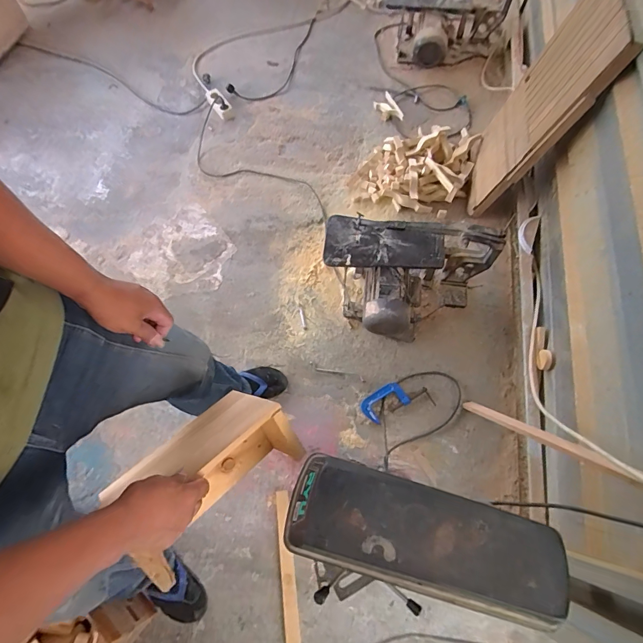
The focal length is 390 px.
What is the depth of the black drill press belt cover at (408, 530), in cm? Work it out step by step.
Endpoints: (291, 498), (568, 586)
Real span ≈ 41.0 cm
Apparent span = √((568 - 291)² + (586 - 498)²) = 291 px
Distance from the camera = focal length · real span / apparent span = 390 · 41.0 / 291 = 54.9 cm
